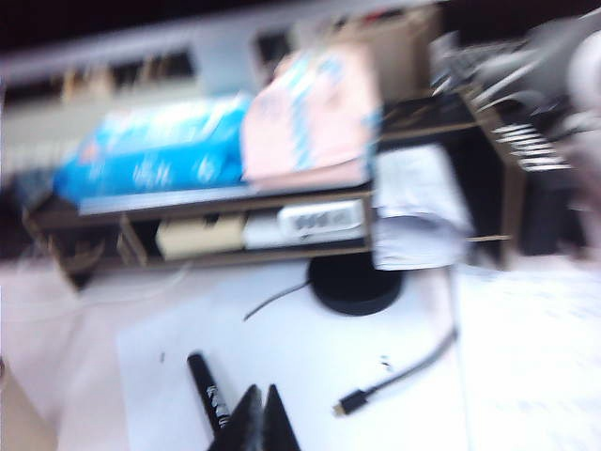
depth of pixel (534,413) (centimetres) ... 30.2
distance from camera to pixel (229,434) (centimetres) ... 8.0
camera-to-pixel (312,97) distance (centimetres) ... 38.8
